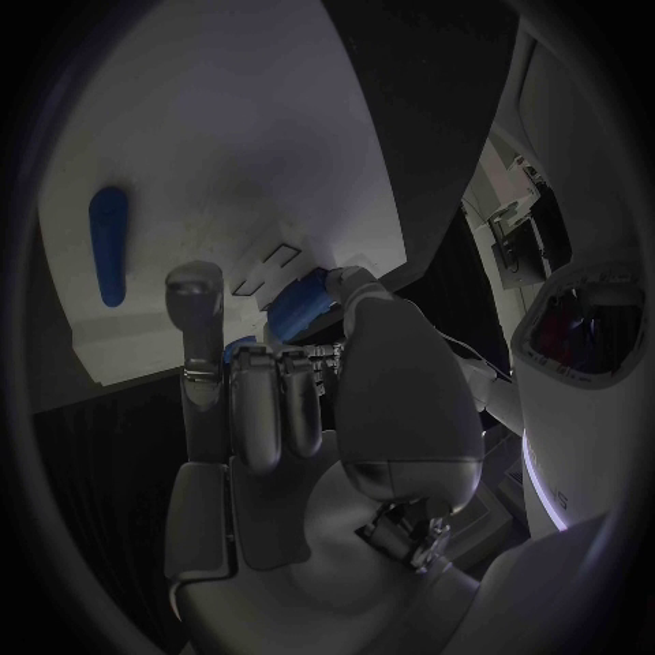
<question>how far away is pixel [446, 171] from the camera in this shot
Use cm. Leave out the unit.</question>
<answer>10.7</answer>
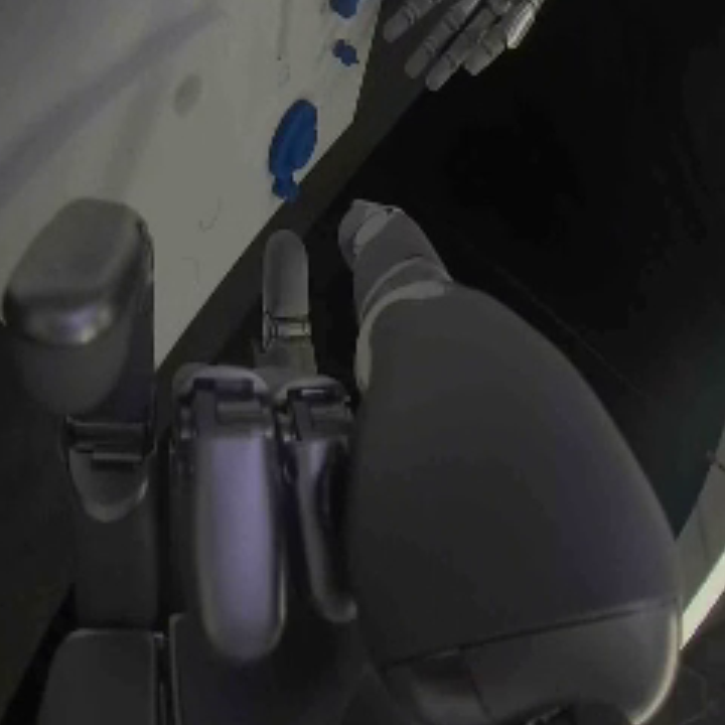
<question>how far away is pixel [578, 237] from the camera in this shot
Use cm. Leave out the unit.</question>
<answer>83.3</answer>
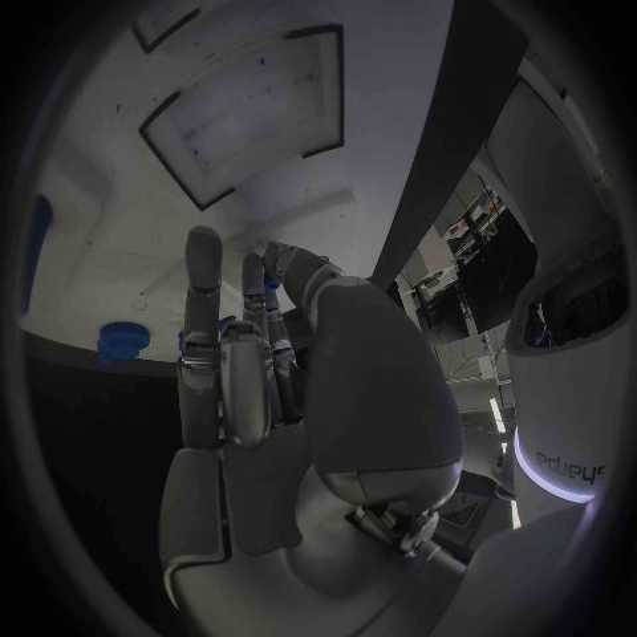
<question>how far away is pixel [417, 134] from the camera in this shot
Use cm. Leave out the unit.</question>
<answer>8.0</answer>
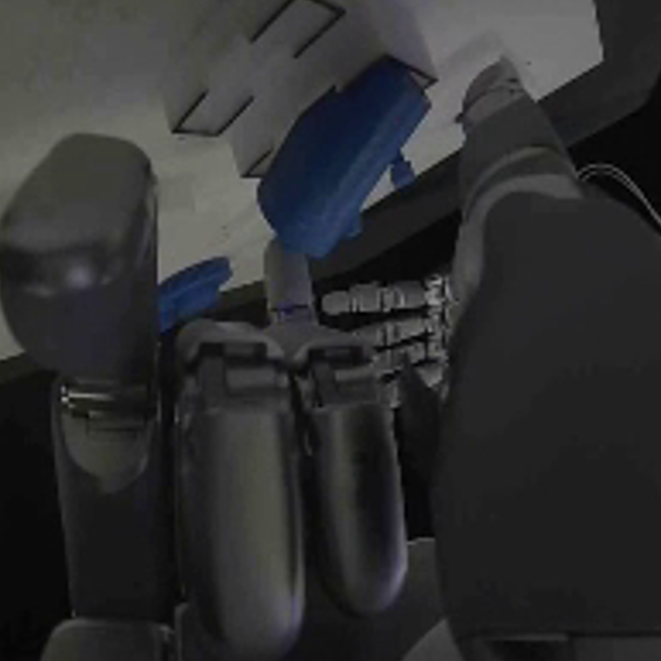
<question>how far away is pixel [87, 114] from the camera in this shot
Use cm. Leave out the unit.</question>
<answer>12.1</answer>
